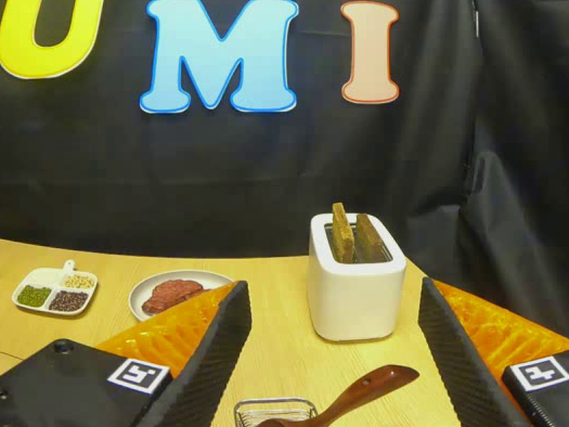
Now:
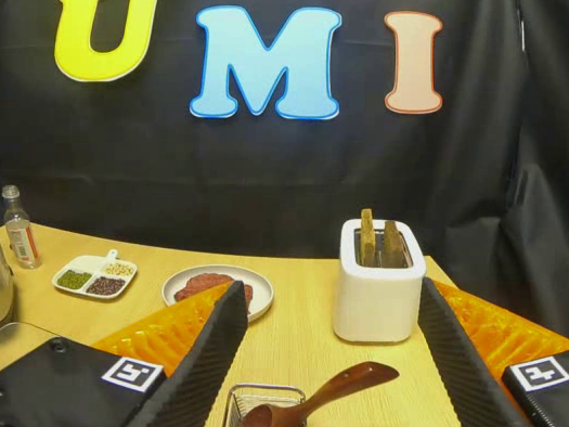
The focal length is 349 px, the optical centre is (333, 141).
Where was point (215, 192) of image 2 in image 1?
[169, 192]
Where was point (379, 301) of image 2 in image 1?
[361, 298]
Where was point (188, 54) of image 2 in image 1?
[137, 47]
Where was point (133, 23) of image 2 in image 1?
[80, 14]
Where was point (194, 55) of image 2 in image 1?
[144, 48]
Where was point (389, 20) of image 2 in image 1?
[346, 9]
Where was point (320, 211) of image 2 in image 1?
[278, 207]
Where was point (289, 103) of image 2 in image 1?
[245, 96]
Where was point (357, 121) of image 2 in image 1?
[313, 113]
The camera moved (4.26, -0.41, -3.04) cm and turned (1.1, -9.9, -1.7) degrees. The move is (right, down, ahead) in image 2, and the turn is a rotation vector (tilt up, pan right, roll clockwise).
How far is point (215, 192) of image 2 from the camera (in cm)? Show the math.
In image 1: (169, 192)
Lens distortion: too large to triangulate
Depth by eye ≈ 83.8 cm
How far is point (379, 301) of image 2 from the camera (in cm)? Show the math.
In image 1: (361, 298)
Lens distortion: too large to triangulate
Depth by eye ≈ 42.8 cm
